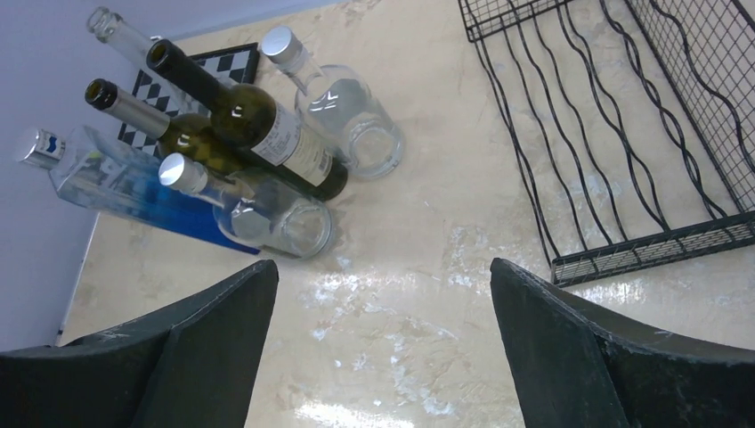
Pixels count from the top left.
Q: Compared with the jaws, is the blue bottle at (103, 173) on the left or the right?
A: Left.
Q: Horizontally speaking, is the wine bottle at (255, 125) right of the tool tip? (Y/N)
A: N
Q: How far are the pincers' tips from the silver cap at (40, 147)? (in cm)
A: 34.5 cm, roughly.
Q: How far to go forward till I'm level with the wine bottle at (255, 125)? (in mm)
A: 265 mm or so.
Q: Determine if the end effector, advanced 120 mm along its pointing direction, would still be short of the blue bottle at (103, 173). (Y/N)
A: Y
